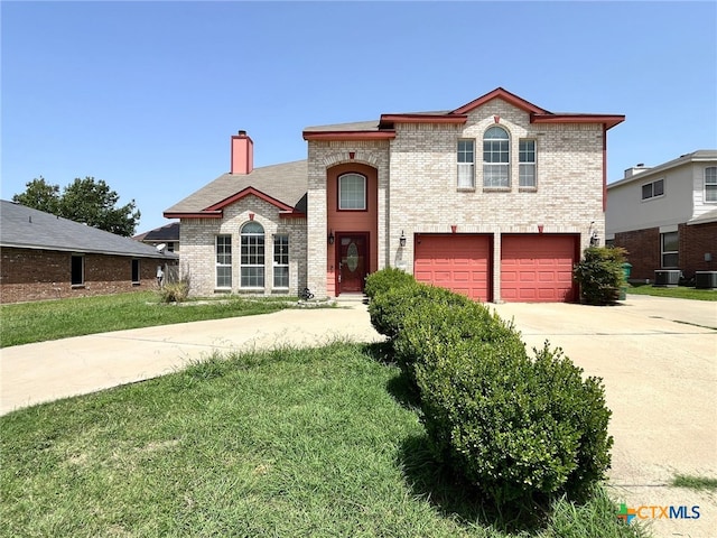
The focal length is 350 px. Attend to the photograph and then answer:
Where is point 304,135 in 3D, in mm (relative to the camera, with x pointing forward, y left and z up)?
(12891, 2002, 4932)

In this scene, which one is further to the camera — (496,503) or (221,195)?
(221,195)

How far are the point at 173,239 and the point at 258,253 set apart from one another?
72.4 feet

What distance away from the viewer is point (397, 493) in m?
2.27

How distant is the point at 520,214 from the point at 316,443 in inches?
485

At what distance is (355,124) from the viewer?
14.7 m

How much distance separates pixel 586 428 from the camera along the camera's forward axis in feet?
6.12

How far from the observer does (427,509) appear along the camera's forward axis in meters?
2.12

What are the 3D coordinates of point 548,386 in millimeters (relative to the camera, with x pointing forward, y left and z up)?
(2047, -1111, -685)

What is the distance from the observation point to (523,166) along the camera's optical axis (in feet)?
42.6

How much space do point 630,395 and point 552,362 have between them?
8.40ft

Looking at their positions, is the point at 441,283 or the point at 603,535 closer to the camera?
the point at 603,535

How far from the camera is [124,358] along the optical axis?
18.1ft

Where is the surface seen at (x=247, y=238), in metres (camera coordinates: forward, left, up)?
(14.98, 4.77, 1.32)

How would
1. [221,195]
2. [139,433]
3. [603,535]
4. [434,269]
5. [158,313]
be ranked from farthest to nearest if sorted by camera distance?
1. [221,195]
2. [434,269]
3. [158,313]
4. [139,433]
5. [603,535]

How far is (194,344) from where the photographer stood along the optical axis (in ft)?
20.7

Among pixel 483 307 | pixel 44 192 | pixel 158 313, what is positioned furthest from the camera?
pixel 44 192

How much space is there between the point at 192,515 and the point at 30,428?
2.30 meters

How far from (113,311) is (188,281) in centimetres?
408

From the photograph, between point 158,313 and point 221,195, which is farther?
point 221,195

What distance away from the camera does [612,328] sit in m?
7.64

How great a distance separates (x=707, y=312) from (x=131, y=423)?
1371 centimetres

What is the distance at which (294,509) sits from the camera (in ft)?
6.93
